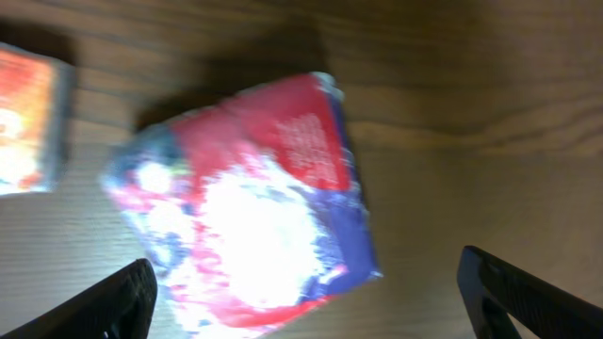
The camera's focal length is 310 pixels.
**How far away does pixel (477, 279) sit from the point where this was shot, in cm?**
8.5

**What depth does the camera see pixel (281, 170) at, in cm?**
15.0

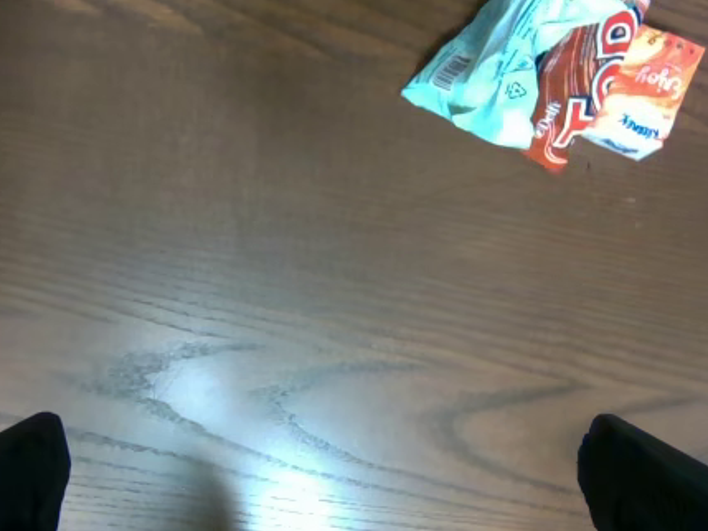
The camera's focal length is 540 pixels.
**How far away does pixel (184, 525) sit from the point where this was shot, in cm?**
33.8

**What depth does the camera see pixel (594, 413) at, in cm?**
37.6

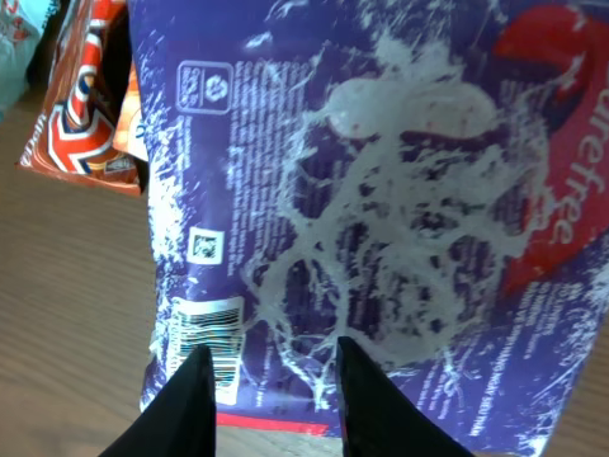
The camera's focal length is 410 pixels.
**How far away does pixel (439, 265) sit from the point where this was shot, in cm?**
9.8

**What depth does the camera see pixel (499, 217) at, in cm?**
9.4

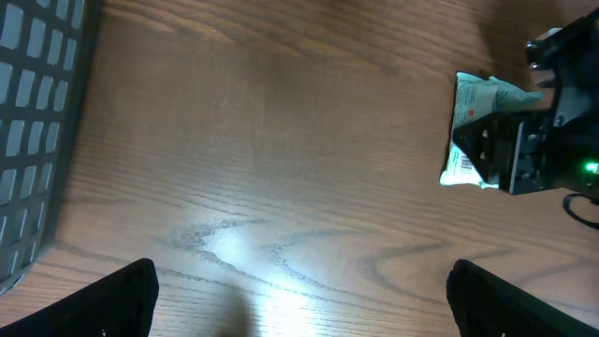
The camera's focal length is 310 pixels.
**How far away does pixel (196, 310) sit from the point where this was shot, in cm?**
33.6

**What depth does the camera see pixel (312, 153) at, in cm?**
33.5

